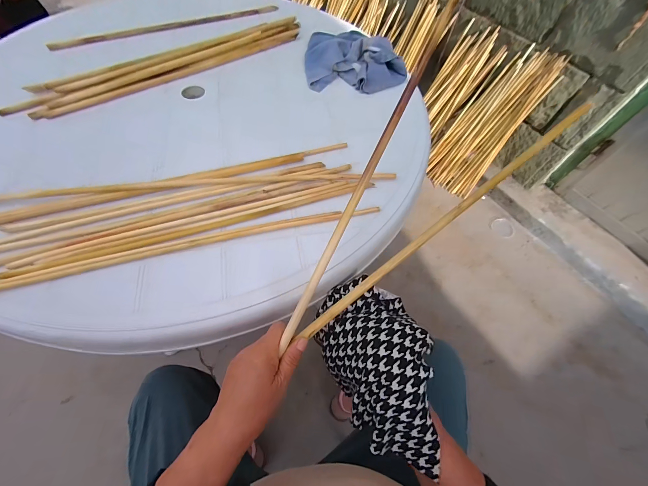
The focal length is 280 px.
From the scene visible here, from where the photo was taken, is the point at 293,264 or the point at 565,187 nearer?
the point at 293,264

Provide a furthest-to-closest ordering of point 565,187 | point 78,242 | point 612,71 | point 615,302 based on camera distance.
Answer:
point 565,187
point 615,302
point 612,71
point 78,242

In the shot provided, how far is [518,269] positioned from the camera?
111.3cm

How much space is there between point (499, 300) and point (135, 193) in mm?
1180

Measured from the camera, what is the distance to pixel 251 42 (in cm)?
58.7

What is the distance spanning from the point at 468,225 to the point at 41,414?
164.2cm

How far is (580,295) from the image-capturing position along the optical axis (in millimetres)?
1007

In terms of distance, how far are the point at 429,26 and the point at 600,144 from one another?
30.83 inches

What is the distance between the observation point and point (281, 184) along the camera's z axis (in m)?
0.421

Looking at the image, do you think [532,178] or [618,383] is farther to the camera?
[532,178]

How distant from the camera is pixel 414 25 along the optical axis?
1.203m

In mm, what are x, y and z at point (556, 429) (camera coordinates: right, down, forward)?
(714, 572, 866)

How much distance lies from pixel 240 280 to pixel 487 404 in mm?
1005

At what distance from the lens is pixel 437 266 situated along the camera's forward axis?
111.5cm

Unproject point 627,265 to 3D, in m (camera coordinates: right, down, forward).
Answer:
(1.094, 0.080, 1.014)

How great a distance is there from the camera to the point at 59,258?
34.3 centimetres

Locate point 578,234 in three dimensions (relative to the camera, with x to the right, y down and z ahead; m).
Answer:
(0.986, -0.033, 1.093)

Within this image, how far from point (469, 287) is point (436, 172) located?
0.522 m

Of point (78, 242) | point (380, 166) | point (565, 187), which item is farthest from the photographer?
point (565, 187)

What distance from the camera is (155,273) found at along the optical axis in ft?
1.126

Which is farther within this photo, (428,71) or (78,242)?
(428,71)

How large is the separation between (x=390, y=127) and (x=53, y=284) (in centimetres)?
42.8

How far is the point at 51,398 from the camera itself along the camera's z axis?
2.949 ft
